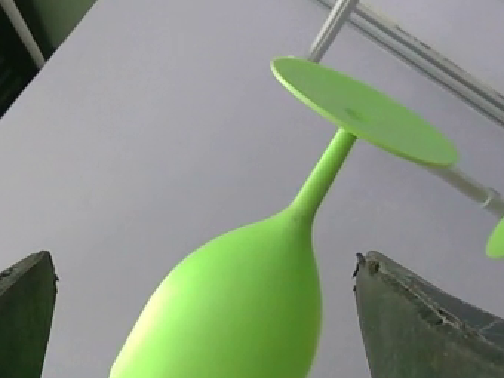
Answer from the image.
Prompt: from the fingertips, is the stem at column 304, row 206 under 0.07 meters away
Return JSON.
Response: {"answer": false}

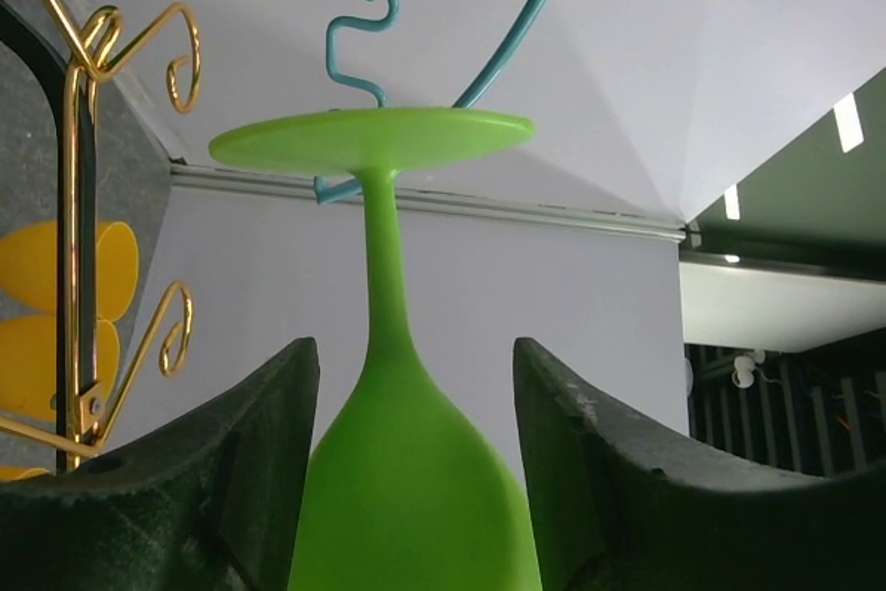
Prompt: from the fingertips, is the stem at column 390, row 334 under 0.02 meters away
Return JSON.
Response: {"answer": true}

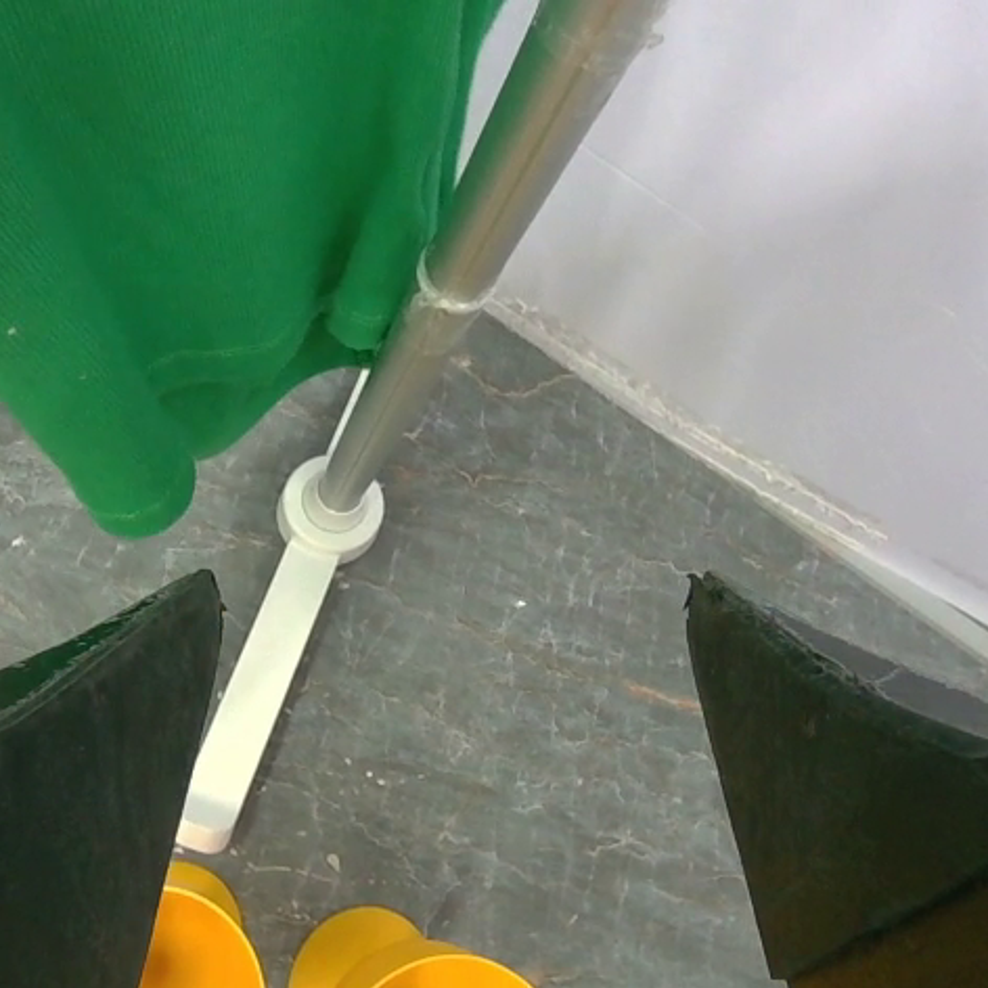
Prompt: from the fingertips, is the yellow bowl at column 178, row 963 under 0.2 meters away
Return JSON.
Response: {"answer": false}

